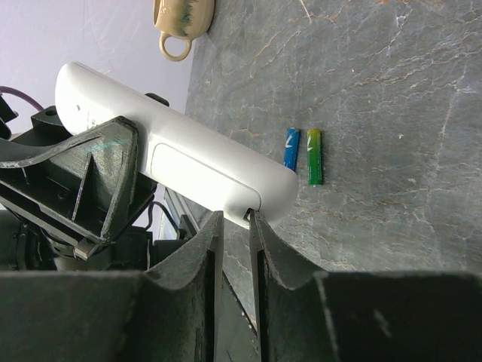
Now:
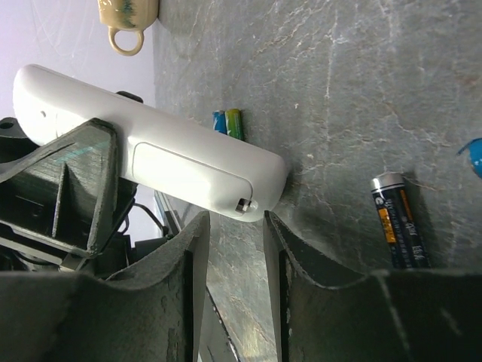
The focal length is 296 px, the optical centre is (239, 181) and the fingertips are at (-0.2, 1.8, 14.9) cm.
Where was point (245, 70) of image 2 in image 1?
[335, 97]
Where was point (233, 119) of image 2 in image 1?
[316, 138]
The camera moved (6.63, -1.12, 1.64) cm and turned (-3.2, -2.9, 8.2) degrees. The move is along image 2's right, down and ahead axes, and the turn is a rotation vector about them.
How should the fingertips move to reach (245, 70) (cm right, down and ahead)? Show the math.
Same point in image 1: (335, 97)
Lens distortion: small
With the camera's turn undone = (335, 97) rotated by (3.2, 2.9, -8.2) degrees = (339, 63)
Parallax in x = 339 - 245 = 94 px
Pixels from centre = 339 - 239 = 100 px
Depth = (focal length · move right - pixels from centre · move ahead) / parallax = (296 · 6.63 - 100 · 1.64) / 94 = (1962.48 - 164) / 94 = 1798.48 / 94 = 19.1 cm
Right of the camera = (x - centre x) · depth / focal length = (245 - 239) · 19.1 / 296 = 0.4 cm
Down from the camera = (y - centre y) · depth / focal length = (70 - 181) · 19.1 / 296 = -7.2 cm
From the fingertips = (right, down, depth) - fingertips = (0.4, -7.2, 19.1) - (-0.2, 1.8, 14.9) = (0.6, -9.0, 4.2) cm
If I closed now, would that point be between the fingertips? no
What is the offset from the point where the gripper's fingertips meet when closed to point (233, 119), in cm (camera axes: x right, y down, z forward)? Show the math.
Same point in image 1: (316, 138)
Lens distortion: small
With the camera's turn undone = (316, 138) rotated by (3.2, 2.9, -8.2) degrees = (325, 108)
Parallax in x = 325 - 233 = 92 px
Pixels from centre = 325 - 239 = 86 px
Depth = (focal length · move right - pixels from centre · move ahead) / parallax = (296 · 6.63 - 86 · 1.64) / 92 = (1962.48 - 141.04) / 92 = 1821.44 / 92 = 19.8 cm
Right of the camera = (x - centre x) · depth / focal length = (233 - 239) · 19.8 / 296 = -0.4 cm
Down from the camera = (y - centre y) · depth / focal length = (119 - 181) · 19.8 / 296 = -4.1 cm
From the fingertips = (right, down, depth) - fingertips = (-0.4, -4.1, 19.8) - (-0.2, 1.8, 14.9) = (-0.2, -5.9, 4.9) cm
If I closed now, would that point be between the fingertips? no
